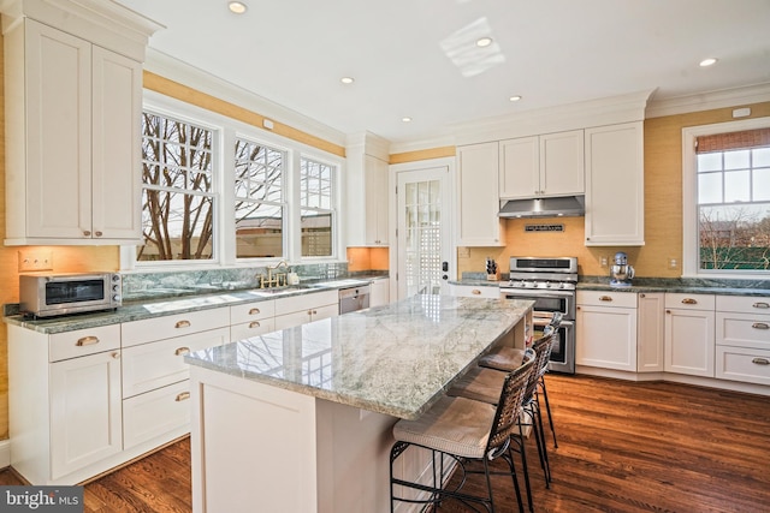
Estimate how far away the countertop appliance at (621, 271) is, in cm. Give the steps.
Endpoints: (621, 251), (621, 286)
True size ~ 37.7 cm
Apparent size = 286 - 251 = 35 px
Focal length ~ 380 px
Depth = focal length * true size / apparent size = 380 * 37.7 / 35 = 409.3 cm
